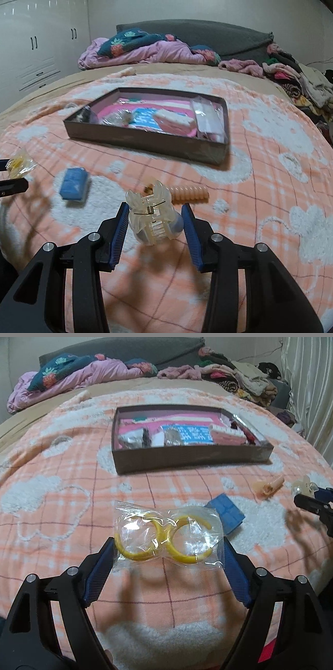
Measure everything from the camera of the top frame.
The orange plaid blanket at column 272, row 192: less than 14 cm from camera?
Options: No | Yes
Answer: No
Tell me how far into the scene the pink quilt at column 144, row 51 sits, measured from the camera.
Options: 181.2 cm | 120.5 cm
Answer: 120.5 cm
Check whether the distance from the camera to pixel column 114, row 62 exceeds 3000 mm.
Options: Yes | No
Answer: No
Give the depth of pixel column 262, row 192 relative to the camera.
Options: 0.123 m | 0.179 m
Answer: 0.179 m
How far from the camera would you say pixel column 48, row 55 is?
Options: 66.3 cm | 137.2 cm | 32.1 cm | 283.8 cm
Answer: 137.2 cm
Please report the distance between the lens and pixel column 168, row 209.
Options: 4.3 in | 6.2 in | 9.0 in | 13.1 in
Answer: 4.3 in
